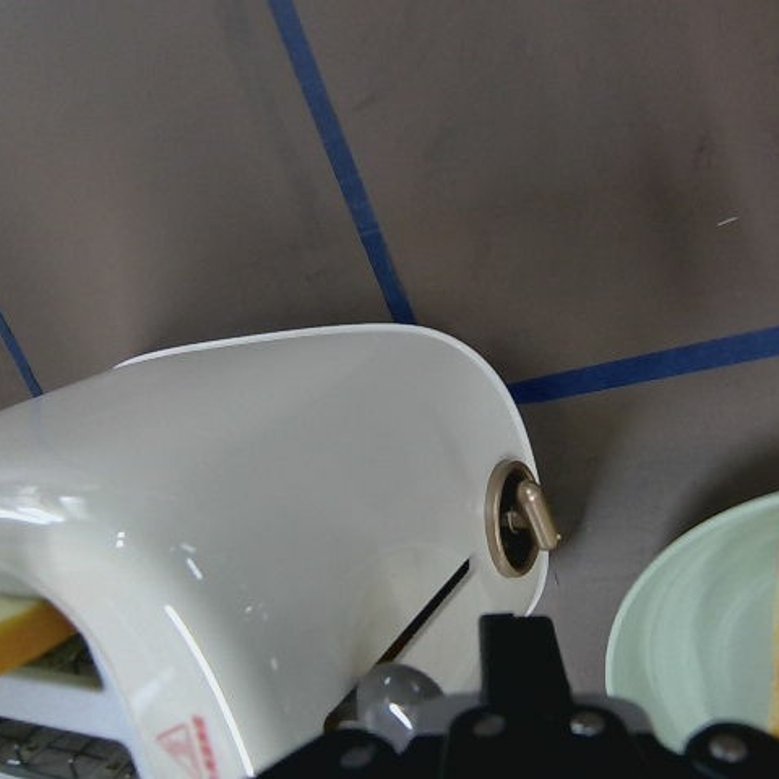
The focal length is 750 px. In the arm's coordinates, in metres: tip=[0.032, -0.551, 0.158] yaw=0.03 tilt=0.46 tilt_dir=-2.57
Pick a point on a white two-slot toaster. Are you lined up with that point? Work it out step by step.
White two-slot toaster: pixel (241, 510)
Going straight down, the gripper lands at: (638, 434)
Gap right in the image ≈ -0.067 m
Gap up in the image ≈ 0.026 m, after correcting for the viewing angle (in raw pixels, the point is below the landing spot)
Image right, in the arm's axes = (cos(yaw), sin(yaw)) = (cos(0.03), sin(0.03)) = (1.000, 0.030)
Image up, in the arm's axes = (-sin(yaw), cos(yaw)) = (-0.030, 1.000)
Move = gap right × image right + gap up × image up = -0.067 × (1.000, 0.030) + 0.026 × (-0.030, 1.000) = (-0.068, 0.024) m
Target = tip + move = (0.032, -0.551) + (-0.068, 0.024) = (-0.036, -0.527) m
Length of the move = √((-0.068)² + 0.024²) = 0.072 m
Lined up (within 0.02 m)? 0.072 ≥ 0.02, so no
